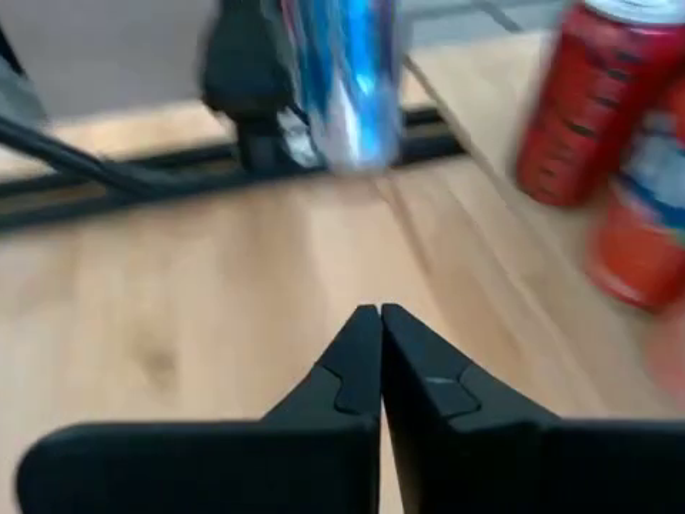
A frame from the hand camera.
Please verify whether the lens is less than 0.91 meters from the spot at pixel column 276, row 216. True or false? true
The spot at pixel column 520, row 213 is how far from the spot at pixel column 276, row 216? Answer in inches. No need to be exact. Roughly 11 inches.
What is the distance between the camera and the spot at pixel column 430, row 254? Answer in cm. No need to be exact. 47 centimeters.
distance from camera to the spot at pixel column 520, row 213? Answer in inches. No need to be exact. Close to 12 inches.
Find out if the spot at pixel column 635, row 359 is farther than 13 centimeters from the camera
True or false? true
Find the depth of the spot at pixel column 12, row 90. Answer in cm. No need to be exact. Roughly 167 centimeters from the viewpoint.
